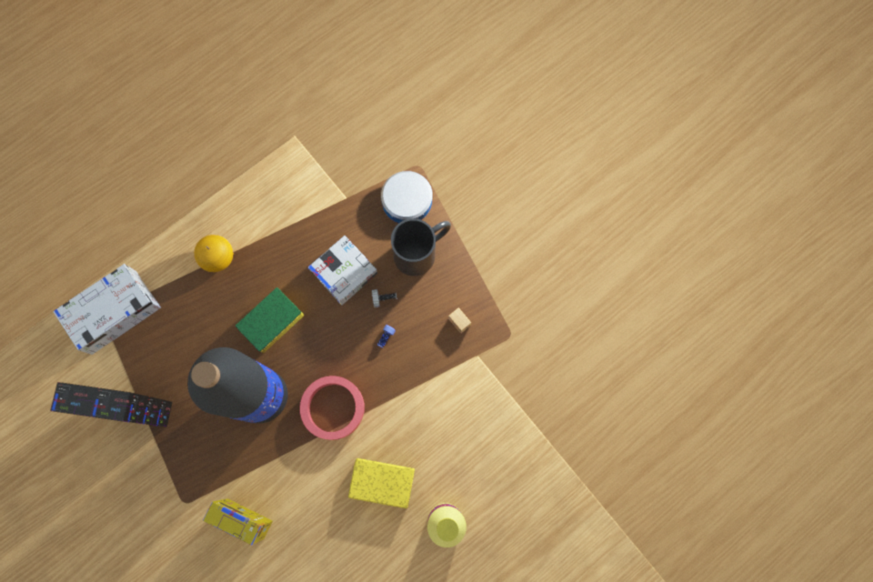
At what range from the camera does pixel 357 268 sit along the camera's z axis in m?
1.22

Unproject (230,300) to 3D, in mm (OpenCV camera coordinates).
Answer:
(-340, 16, 1234)

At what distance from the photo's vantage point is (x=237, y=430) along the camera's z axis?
1.19 meters

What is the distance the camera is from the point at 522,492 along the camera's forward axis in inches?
46.17

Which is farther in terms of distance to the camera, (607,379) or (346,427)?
(607,379)

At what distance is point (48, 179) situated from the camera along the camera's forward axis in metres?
1.93

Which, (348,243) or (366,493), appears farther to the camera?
(348,243)

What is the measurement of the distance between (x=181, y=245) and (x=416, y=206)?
1.315 ft

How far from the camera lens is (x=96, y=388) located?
3.362ft

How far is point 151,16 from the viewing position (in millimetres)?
2031

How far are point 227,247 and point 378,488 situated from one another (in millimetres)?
453

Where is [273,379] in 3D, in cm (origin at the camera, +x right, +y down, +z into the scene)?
(-24.0, 13.0, 109.9)

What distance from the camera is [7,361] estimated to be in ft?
3.96

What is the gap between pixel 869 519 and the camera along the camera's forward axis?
176.4 centimetres

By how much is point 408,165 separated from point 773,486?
1.19m

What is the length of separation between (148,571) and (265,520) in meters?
0.20

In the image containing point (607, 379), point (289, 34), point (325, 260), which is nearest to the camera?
point (325, 260)
